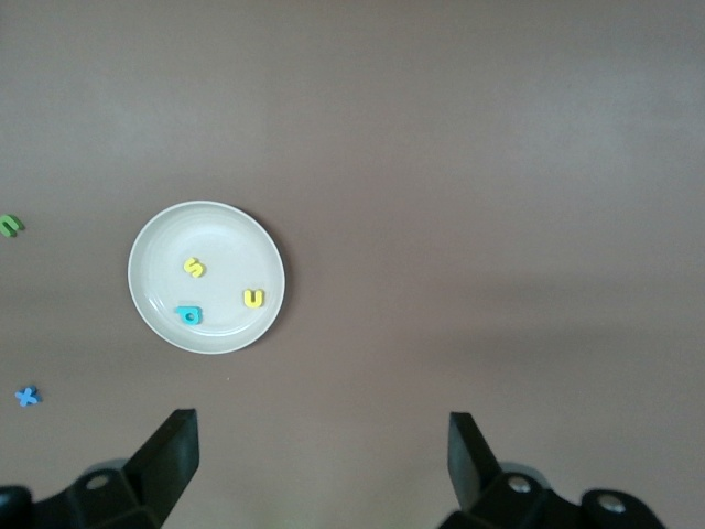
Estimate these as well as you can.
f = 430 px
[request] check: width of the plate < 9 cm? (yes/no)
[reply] No
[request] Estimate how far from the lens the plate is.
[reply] 55.4 cm, roughly.
